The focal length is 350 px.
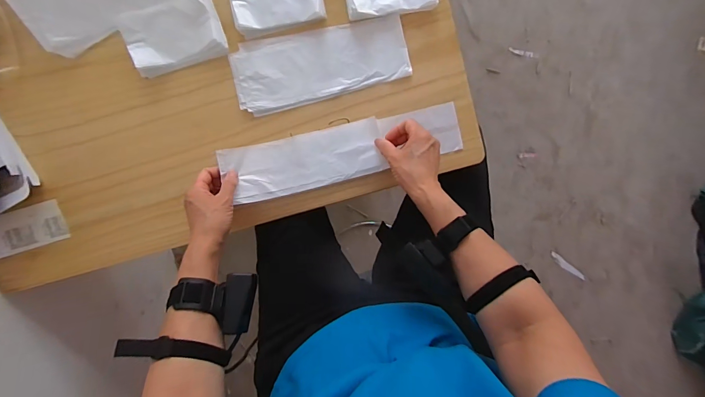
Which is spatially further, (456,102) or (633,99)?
(633,99)

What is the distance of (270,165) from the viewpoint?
20.45 inches

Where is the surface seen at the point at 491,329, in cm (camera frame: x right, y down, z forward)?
(15.1, 14.3, 38.0)

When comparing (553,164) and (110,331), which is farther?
(553,164)

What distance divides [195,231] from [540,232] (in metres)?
0.973

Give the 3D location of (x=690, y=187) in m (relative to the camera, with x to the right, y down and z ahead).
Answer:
(0.975, -0.032, 1.010)

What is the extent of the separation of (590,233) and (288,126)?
97.5 cm

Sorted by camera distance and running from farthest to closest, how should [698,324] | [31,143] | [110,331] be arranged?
[698,324], [110,331], [31,143]

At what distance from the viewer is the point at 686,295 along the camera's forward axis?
3.406 ft

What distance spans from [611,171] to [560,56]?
1.192 feet

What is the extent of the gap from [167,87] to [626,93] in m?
1.164

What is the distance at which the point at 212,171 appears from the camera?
1.619 feet

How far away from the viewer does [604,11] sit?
99.6 cm

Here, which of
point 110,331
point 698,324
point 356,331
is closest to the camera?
point 356,331

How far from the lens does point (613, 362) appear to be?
1.025 m

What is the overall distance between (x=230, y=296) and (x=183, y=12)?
0.399m

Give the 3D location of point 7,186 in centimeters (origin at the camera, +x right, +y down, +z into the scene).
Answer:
(-48.0, -1.7, 48.6)

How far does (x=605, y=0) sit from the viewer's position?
99.1cm

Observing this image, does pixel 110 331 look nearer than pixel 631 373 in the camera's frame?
Yes

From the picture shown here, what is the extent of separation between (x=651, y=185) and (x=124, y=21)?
4.320ft

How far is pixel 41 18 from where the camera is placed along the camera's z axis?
1.548 ft

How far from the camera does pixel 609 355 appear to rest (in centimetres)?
102.8

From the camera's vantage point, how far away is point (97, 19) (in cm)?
48.8
